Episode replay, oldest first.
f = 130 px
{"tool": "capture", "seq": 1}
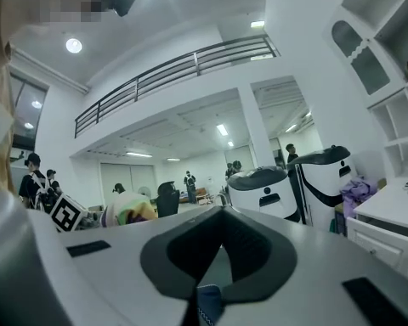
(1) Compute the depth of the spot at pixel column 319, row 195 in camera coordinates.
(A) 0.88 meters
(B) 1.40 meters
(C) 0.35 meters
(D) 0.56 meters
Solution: A
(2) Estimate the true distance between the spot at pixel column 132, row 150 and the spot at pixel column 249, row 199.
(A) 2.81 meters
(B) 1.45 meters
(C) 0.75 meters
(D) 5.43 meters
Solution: D
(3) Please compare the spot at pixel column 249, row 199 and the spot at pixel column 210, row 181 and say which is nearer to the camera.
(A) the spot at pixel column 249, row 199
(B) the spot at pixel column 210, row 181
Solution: A
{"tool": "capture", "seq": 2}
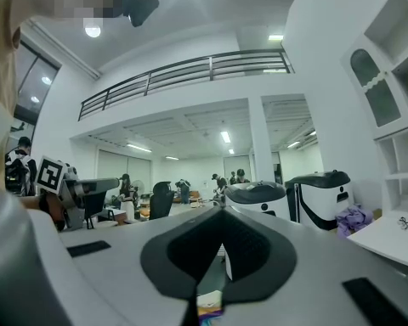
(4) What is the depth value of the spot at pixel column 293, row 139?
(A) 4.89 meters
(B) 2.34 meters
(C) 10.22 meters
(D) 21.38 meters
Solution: A
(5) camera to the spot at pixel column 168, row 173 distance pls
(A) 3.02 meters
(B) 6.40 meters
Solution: B
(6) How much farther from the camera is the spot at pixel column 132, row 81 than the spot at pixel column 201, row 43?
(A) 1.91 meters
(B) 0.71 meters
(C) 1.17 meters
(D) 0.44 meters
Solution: D
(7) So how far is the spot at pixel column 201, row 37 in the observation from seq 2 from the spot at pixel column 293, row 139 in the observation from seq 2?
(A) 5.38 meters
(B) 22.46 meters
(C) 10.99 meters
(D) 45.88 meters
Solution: A
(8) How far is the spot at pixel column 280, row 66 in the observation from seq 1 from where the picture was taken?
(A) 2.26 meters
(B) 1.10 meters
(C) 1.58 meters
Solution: C
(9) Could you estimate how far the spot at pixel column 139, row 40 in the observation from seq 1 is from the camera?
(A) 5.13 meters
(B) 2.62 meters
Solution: B
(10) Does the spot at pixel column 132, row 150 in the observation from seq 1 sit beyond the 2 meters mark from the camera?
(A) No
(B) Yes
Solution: B
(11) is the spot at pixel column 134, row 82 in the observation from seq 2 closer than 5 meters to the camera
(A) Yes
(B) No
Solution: A
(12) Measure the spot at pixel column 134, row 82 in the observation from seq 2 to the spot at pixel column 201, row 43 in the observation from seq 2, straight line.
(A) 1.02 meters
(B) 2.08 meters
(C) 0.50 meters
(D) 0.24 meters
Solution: B
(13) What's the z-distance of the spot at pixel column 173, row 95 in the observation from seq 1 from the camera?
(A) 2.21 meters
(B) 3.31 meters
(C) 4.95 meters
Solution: A
